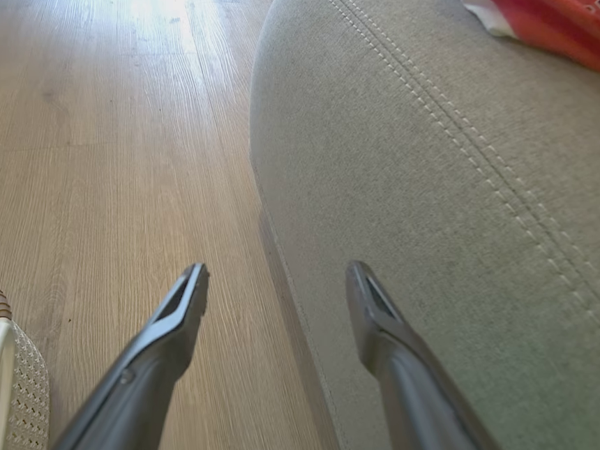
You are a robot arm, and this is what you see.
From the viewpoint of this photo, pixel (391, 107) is 172mm away.
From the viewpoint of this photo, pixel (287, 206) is 310mm away.
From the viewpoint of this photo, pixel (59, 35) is 744mm away.
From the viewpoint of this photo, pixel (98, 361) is 370mm away.
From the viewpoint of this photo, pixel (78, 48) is 720mm away.
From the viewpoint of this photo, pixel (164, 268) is 447mm away.
